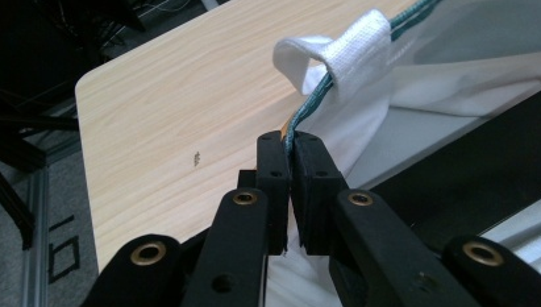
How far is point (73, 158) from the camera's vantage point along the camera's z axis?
117.0 cm

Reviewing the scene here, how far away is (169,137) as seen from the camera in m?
0.292

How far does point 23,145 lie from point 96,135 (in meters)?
1.143

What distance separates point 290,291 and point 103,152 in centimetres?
24.8

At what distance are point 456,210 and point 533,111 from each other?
0.081 m

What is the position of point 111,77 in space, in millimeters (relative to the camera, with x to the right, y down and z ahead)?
(-205, -98, 364)

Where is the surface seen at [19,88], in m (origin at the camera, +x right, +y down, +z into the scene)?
(-1.033, -0.265, 1.158)

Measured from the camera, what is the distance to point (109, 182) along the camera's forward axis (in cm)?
27.9

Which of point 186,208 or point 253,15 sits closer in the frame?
point 186,208

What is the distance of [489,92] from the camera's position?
0.220 meters

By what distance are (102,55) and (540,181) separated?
1.715 metres

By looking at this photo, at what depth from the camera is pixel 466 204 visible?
151mm

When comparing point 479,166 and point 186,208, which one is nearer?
point 479,166

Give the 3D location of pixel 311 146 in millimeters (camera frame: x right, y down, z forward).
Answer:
(15, -2, 107)

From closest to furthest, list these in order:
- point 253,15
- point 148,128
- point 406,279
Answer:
point 406,279 < point 148,128 < point 253,15

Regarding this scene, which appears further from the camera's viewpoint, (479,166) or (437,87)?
(437,87)

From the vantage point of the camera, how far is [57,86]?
1.248m

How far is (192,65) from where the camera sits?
1.125 feet

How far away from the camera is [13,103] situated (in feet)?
3.823

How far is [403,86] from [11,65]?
144.1 centimetres

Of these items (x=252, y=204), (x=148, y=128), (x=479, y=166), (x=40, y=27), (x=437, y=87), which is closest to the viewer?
(x=252, y=204)

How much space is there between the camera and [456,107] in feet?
0.765

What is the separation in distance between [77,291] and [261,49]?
3.227ft
